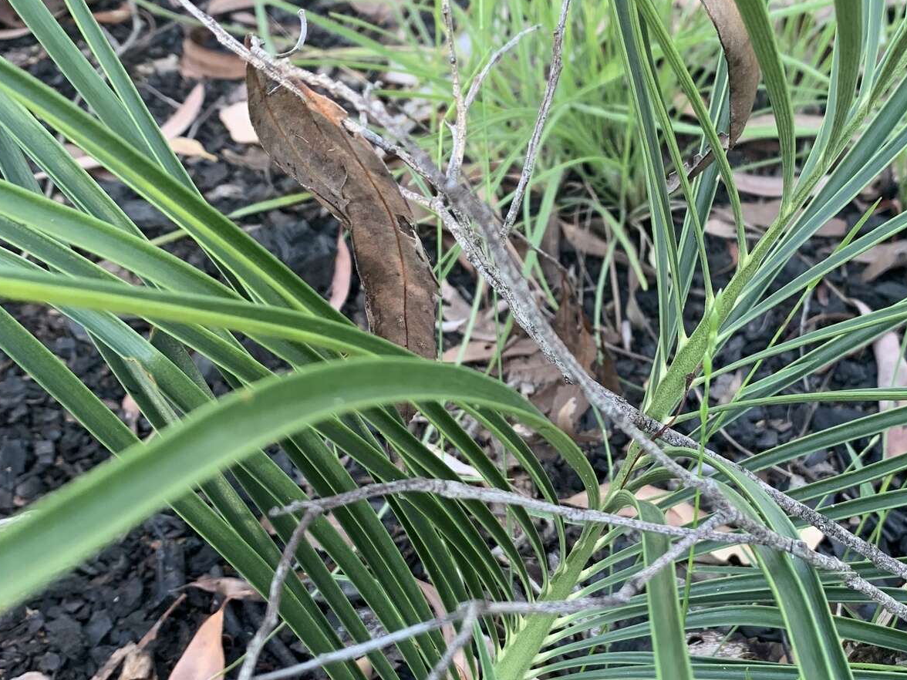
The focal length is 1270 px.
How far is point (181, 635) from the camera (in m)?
0.608
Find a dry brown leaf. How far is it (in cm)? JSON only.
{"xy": [355, 207], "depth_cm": 43.7}
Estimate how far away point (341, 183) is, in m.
0.436
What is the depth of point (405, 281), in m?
0.453
